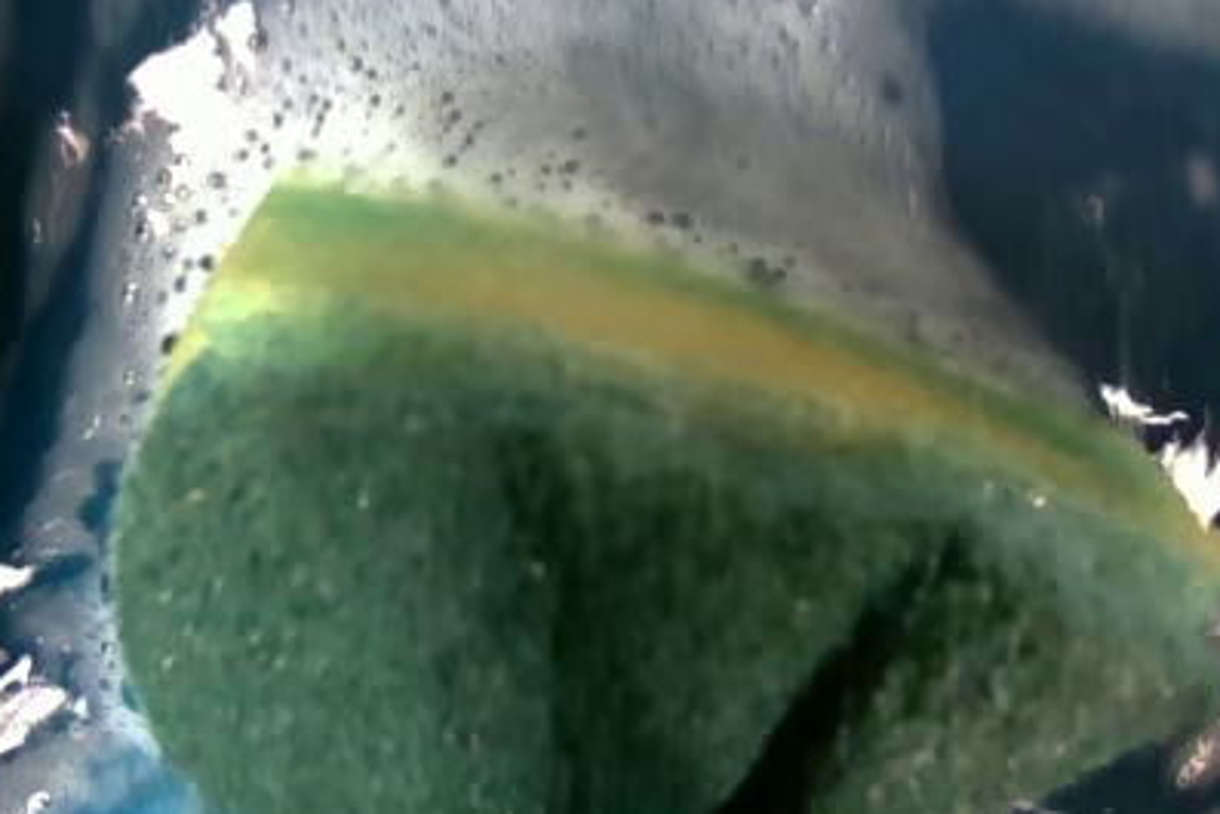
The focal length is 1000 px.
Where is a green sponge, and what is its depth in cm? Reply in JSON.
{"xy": [597, 557], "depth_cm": 6.3}
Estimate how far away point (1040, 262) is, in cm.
8.1
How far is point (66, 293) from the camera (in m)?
0.076
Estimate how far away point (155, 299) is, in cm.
7.6
